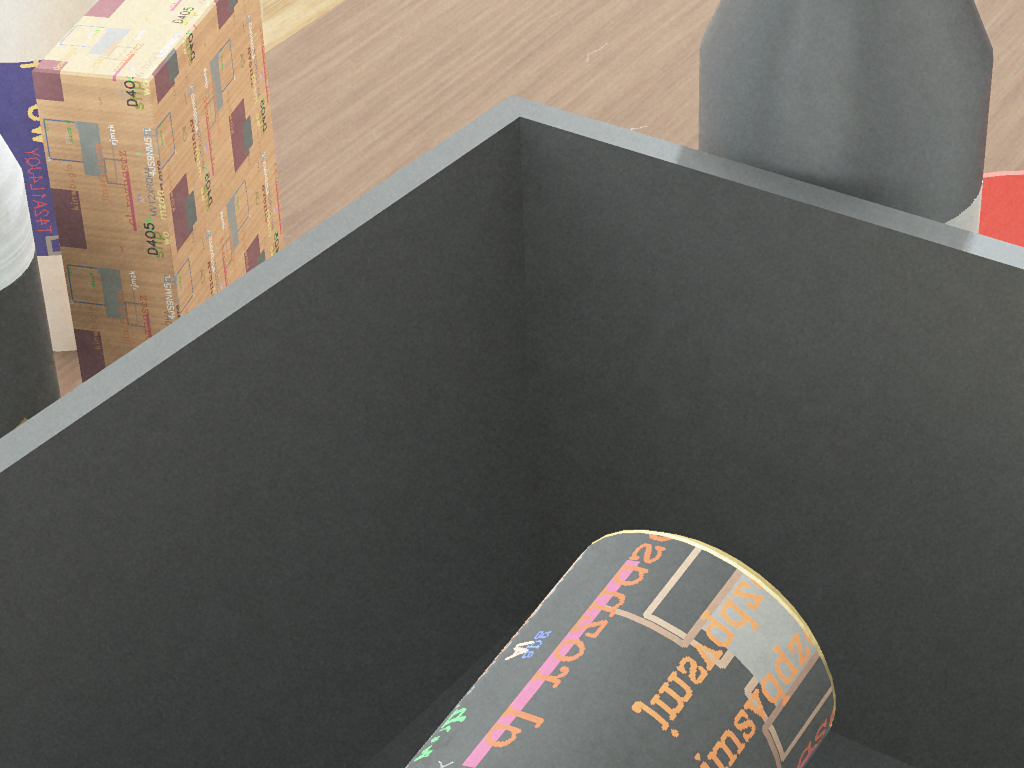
### Check whether the distance from the camera to the spot at x=821, y=592 is below 130 centimetres. (yes/no)
yes

### How far apart, point to point, are the box seen at x=157, y=163 and the spot at x=987, y=229? (in cm) Just the number.
31.7

### The spot at x=813, y=5 to the spot at x=995, y=584, how far? (in cm) Just the number.
15.5

### Along the viewing direction, how far away is the spot at x=813, y=5? (in cm) Just the number.
58.5

